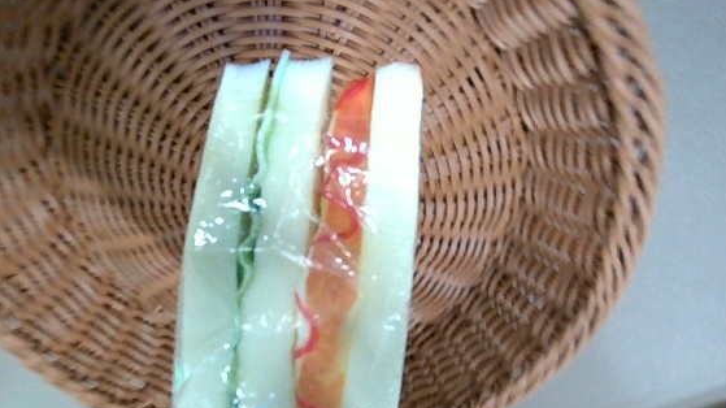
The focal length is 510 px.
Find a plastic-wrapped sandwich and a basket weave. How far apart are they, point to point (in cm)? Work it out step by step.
Plastic-wrapped sandwich: at (300, 250), depth ≈ 11.0 cm
Basket weave: at (81, 55), depth ≈ 19.9 cm
Gap across the image ≈ 12.6 cm
Depth gap = 19.9 − 11.0 = 8.9 cm
Straight-line distance = √(gap across the image² + depth gap²) = √(12.6² + 8.9²) = 15.4 cm
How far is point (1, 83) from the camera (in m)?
0.192
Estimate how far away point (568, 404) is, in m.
0.345
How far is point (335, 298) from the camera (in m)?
0.109
